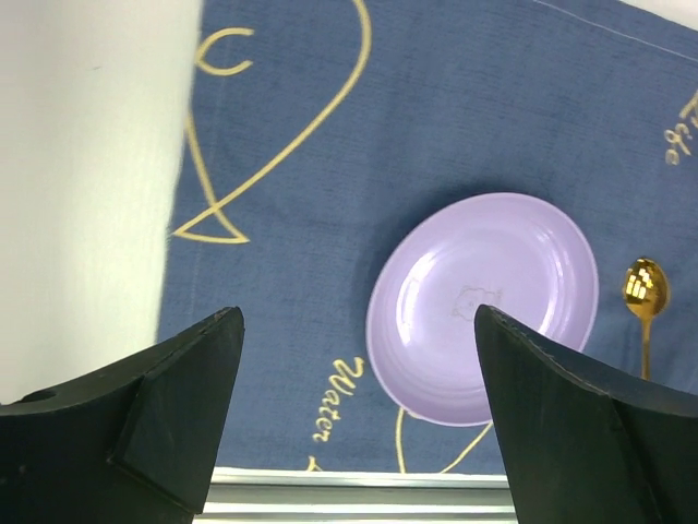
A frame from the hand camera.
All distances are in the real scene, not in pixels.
The segment joining the spot at (158, 70) and the spot at (635, 405) has a length of 29.7 centimeters.
The segment joining the spot at (425, 85) and the spot at (48, 64) has a length of 23.9 centimeters.
The segment joining the spot at (530, 502) and the spot at (566, 109) has a length of 31.1 centimeters.
Comparing the spot at (425, 85) with the spot at (119, 468), the object at greater depth is the spot at (425, 85).
